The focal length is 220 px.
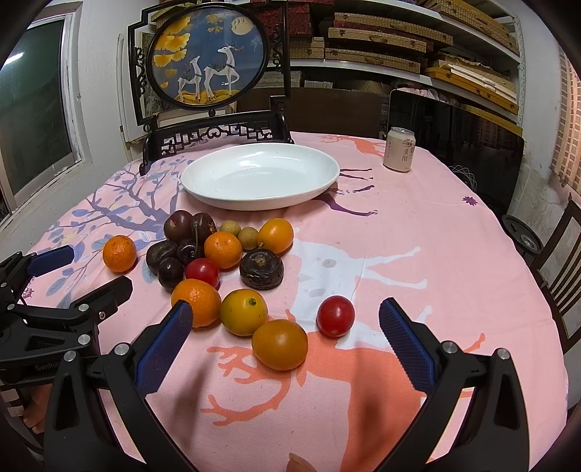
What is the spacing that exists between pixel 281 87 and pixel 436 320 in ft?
4.216

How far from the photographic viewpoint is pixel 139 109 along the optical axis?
1.342 feet

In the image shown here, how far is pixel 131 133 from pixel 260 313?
1.559 metres

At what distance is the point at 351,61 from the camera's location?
87.3 cm

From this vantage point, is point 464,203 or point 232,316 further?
point 464,203

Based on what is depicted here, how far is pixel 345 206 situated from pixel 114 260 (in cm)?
30.5

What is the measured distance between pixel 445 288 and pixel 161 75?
67.4 centimetres

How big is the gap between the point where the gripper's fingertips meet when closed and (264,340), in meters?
0.034

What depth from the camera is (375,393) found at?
0.393ft

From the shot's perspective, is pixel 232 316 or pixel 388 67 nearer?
pixel 232 316

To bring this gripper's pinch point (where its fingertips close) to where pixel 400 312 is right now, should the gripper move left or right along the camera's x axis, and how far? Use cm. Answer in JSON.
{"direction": "right", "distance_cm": 5.1}

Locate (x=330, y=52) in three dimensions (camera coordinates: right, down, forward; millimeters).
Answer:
(225, -968, 861)

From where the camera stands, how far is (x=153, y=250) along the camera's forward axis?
209 millimetres

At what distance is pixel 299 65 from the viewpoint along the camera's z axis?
947 millimetres

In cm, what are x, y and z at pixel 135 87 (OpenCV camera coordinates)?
(-38.1, -37.4, 36.6)

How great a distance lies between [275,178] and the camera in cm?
37.3

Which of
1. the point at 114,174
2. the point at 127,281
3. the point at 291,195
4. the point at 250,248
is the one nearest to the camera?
the point at 127,281

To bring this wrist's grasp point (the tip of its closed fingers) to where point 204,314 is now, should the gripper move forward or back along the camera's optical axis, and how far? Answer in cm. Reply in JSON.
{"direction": "forward", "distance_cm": 2.0}

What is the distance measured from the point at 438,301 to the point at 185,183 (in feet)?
1.125

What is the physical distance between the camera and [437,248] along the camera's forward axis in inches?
9.22

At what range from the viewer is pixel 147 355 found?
61 millimetres

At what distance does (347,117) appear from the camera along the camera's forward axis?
105.0 cm

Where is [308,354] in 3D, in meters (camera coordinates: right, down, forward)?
(0.015, 0.087, 0.149)

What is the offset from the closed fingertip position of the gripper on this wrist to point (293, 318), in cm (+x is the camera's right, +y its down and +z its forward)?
(0.4, 3.0, 4.6)

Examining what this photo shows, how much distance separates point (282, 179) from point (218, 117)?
0.291 metres

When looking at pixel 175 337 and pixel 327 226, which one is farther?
pixel 327 226

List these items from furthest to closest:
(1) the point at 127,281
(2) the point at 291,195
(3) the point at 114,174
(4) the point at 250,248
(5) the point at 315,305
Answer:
(3) the point at 114,174
(2) the point at 291,195
(4) the point at 250,248
(5) the point at 315,305
(1) the point at 127,281
